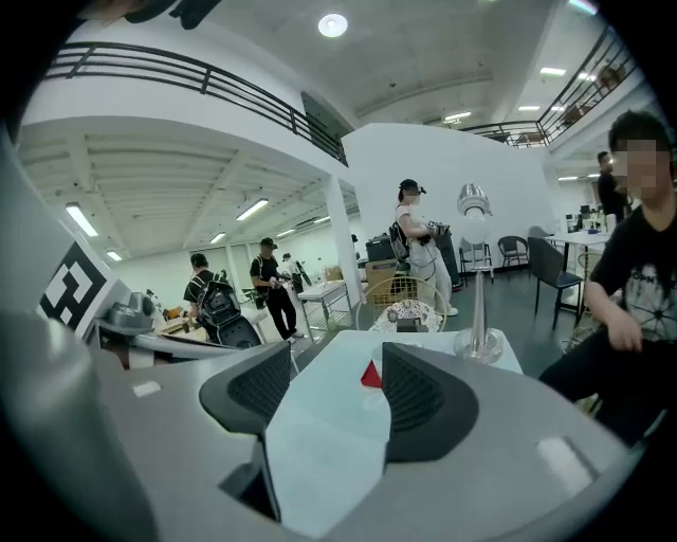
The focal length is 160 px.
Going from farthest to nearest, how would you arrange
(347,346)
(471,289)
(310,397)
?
(471,289) → (347,346) → (310,397)

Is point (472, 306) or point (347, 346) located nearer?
point (347, 346)

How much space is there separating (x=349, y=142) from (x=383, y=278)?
10.365 feet

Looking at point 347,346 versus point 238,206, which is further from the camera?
point 238,206

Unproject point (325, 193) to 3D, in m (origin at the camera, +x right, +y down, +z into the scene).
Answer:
(-0.207, -1.353, 2.743)

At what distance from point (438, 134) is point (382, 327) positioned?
11.595ft

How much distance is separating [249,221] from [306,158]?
3341 millimetres

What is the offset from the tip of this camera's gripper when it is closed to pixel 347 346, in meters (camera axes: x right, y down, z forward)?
(0.047, 0.241, 0.456)

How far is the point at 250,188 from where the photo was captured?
8.890ft

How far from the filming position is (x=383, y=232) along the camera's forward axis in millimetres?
3105

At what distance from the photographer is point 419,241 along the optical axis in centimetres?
140.2

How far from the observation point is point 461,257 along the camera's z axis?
2280 mm

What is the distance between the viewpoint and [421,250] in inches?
55.20

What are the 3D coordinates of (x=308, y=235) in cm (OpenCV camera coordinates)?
(-100.1, -114.5, 554.5)

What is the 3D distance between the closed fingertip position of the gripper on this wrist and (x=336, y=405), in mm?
350

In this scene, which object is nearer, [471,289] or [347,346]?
[347,346]

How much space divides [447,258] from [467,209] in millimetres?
2301

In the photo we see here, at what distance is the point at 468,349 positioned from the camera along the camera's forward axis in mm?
338

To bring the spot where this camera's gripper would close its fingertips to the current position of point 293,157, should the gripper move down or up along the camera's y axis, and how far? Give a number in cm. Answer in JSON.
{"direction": "up", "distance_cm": 151.9}

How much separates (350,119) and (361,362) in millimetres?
6074

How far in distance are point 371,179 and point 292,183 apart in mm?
1661

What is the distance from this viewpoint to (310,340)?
2144 millimetres

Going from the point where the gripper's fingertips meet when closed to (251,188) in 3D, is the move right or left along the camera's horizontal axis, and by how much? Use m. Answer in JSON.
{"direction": "left", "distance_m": 1.652}

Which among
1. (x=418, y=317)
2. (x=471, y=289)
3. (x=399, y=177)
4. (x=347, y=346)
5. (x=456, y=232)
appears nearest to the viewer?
(x=347, y=346)

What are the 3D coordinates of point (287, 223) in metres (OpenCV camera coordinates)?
(-1.663, -1.481, 5.159)

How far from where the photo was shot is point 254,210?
304.0 cm

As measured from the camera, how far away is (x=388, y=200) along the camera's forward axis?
9.680ft
